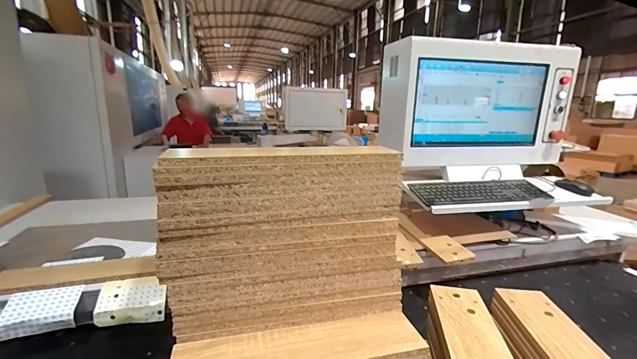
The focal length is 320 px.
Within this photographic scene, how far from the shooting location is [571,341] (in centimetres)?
49.4

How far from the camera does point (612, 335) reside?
0.736 m

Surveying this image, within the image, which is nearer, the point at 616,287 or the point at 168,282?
the point at 168,282

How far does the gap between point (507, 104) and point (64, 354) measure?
1.335 meters

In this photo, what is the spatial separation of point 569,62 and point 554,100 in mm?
123

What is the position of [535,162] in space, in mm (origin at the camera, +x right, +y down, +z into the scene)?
(765, -61, 1115)

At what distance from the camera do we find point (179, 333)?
1.547 ft

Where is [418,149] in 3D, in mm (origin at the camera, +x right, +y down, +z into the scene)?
(323, -97, 1022)

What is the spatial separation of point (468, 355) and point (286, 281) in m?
0.290

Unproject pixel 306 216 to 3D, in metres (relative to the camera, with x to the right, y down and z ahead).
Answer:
(-0.018, 0.057, 0.491)

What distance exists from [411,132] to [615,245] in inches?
31.80

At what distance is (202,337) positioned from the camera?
0.481 m

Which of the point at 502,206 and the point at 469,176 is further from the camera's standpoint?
the point at 469,176

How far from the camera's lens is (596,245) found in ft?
3.441

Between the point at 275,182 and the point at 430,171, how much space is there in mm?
737

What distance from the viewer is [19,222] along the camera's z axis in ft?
3.040

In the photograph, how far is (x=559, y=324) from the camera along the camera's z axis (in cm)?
52.9

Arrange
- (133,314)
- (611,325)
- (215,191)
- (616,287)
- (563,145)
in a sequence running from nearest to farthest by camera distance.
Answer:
(215,191)
(133,314)
(611,325)
(616,287)
(563,145)

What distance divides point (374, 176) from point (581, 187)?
2.966 ft

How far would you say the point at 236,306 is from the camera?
19.11 inches

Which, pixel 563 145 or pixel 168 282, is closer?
pixel 168 282

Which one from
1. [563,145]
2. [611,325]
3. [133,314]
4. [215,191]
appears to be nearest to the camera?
[215,191]

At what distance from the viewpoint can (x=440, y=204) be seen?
879 millimetres
